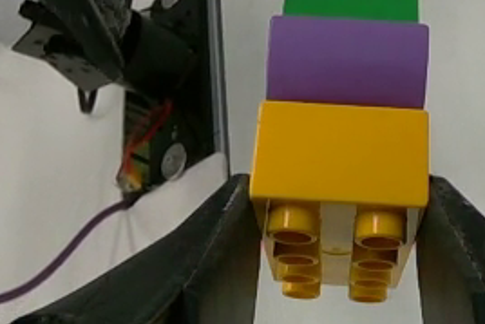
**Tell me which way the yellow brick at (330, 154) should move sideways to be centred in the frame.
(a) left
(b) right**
(a)

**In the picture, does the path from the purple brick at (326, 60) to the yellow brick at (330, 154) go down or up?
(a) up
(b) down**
(b)

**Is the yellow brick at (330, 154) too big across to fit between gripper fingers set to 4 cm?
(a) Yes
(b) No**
(b)

